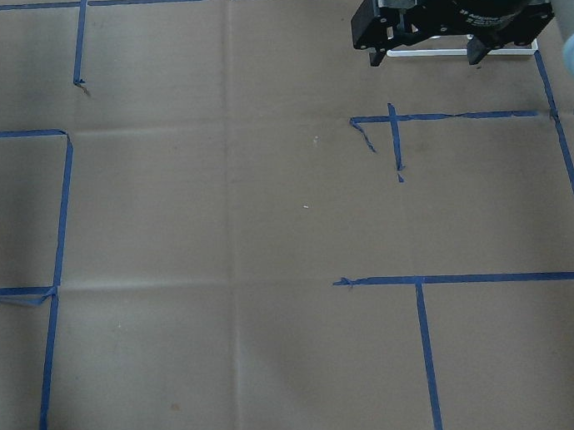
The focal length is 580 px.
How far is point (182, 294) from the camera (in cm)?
78.3
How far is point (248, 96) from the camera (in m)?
0.903
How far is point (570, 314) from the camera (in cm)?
74.8
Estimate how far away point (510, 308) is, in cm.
75.6
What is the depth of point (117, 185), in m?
0.856
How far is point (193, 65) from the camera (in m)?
0.933
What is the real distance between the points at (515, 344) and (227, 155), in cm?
45.2
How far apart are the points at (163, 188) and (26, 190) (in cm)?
20.5
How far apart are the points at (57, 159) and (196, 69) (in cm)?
25.6
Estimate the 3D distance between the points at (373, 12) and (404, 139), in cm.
44.5
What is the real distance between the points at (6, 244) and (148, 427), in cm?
31.8
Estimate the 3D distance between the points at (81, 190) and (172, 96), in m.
0.200
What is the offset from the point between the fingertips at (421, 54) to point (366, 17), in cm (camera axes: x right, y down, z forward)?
-7.2, -2.0, -7.5
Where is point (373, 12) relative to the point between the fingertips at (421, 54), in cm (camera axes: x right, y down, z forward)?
-7.0, -2.0, -9.1
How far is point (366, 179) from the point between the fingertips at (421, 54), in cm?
32.2
